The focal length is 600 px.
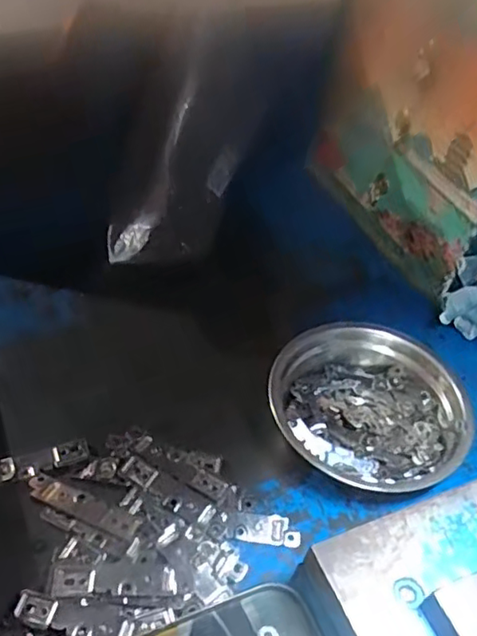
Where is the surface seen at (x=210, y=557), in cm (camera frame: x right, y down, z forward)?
(-1.8, 16.0, 38.9)

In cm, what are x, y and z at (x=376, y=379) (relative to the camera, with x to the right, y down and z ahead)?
(11.1, 5.0, 48.8)

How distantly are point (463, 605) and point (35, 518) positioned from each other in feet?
0.93

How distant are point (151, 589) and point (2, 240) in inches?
16.54

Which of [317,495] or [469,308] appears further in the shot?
[469,308]

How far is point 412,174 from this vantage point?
0.57 m

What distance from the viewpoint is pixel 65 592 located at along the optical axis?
0.36 metres

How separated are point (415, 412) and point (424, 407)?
10 mm

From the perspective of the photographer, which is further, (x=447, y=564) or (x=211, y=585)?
(x=211, y=585)

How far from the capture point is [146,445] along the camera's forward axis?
45.0 centimetres

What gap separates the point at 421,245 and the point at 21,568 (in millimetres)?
439

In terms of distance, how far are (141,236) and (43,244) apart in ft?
0.59

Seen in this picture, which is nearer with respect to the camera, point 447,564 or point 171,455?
point 447,564

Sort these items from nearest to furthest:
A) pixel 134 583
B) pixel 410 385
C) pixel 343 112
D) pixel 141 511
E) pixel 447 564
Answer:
pixel 447 564
pixel 134 583
pixel 141 511
pixel 410 385
pixel 343 112

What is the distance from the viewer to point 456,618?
0.27 metres

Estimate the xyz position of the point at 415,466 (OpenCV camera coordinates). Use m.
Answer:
(0.126, 0.106, 0.427)

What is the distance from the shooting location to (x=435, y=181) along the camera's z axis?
551 mm

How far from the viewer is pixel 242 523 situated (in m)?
0.41

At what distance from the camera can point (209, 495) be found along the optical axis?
42.3 cm

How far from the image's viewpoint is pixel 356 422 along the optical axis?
455 millimetres

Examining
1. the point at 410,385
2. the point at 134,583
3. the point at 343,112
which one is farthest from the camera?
the point at 343,112

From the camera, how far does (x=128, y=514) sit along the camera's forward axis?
1.330 ft

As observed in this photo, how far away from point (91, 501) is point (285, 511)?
0.460 ft
